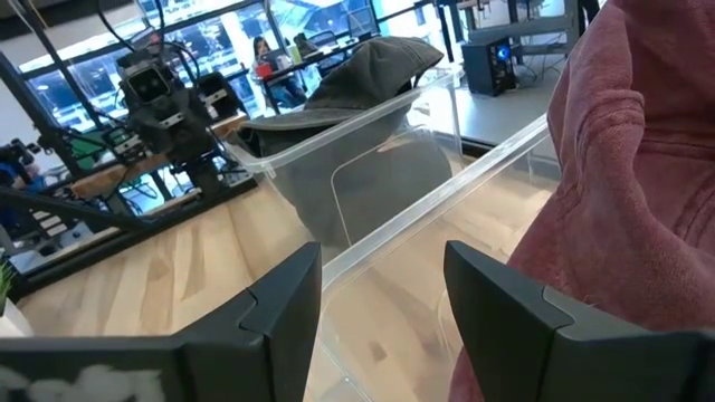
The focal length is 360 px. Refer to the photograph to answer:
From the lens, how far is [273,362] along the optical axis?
0.203 feet

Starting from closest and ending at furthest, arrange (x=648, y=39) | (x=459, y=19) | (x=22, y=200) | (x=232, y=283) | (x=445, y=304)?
(x=648, y=39)
(x=445, y=304)
(x=232, y=283)
(x=22, y=200)
(x=459, y=19)

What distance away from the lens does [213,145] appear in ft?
2.197

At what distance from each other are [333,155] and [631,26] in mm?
241

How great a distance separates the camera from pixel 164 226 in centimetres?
70.1

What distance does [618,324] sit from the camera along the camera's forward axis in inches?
2.39

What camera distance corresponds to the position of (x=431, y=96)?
382 millimetres

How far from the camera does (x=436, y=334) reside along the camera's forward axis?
11.42 inches

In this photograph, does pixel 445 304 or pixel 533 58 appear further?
pixel 533 58

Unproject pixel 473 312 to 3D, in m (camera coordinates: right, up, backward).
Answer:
(0.028, -0.027, -0.087)

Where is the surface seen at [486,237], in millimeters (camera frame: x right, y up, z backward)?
(134, -37, -375)

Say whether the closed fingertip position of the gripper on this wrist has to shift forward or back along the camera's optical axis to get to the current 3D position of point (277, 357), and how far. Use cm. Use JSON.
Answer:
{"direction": "back", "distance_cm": 4.4}

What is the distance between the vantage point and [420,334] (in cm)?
29.5

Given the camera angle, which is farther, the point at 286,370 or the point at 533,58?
the point at 533,58

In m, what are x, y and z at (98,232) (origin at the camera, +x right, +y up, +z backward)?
(-0.524, -0.063, -0.730)

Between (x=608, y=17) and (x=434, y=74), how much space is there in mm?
245

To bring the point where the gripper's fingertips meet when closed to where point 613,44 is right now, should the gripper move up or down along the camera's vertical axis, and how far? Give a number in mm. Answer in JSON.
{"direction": "up", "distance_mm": 83}

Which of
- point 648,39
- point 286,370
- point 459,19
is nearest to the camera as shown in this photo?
point 286,370

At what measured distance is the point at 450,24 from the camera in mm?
4593

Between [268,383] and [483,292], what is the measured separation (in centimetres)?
4.9

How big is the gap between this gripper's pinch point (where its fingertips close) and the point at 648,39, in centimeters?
15.3

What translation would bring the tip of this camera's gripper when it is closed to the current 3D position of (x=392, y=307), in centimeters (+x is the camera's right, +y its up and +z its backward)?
(2.2, -7.8, -22.2)

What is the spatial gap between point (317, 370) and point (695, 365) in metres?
0.292

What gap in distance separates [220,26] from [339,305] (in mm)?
5185

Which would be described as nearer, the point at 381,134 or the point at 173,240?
the point at 381,134

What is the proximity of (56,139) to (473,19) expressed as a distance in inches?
163.12

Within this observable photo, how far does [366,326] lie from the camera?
1.051ft
